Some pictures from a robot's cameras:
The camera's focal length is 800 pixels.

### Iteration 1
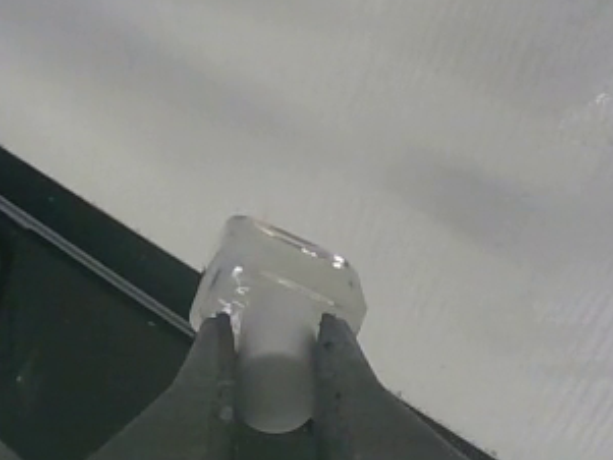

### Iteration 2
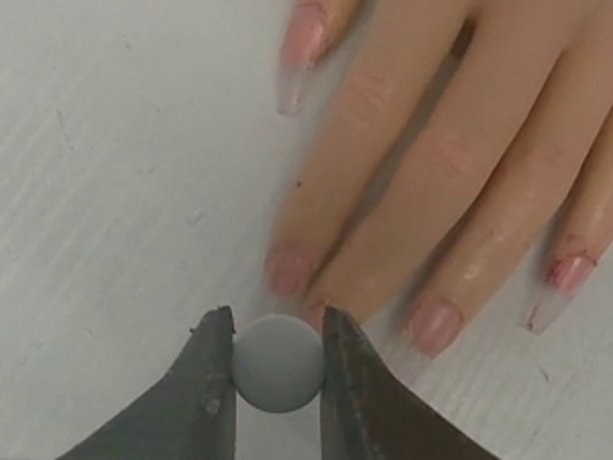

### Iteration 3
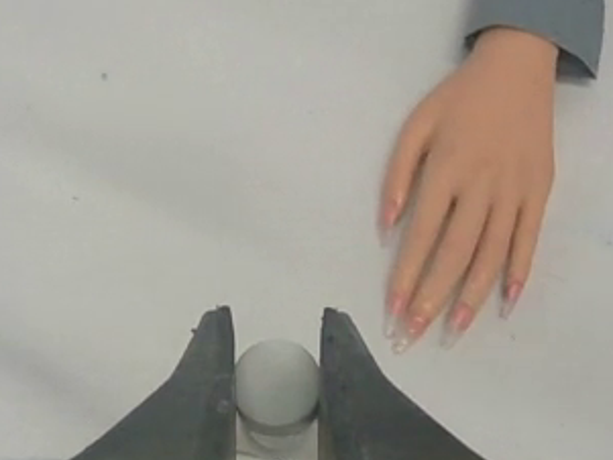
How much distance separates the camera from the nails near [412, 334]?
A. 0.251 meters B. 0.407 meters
B
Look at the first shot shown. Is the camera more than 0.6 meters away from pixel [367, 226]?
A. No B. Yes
A
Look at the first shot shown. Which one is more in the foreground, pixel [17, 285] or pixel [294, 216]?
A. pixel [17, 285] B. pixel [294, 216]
B
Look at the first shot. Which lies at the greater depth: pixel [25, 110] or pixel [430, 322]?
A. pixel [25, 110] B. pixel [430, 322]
A
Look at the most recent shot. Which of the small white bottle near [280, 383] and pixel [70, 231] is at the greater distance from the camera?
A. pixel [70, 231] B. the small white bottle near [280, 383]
A
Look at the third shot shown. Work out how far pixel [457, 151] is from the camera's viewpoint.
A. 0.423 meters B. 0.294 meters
A
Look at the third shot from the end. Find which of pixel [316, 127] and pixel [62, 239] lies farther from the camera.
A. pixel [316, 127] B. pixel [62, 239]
B
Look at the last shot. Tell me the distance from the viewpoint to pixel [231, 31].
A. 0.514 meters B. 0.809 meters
A
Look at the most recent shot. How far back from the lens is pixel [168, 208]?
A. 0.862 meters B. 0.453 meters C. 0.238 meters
B
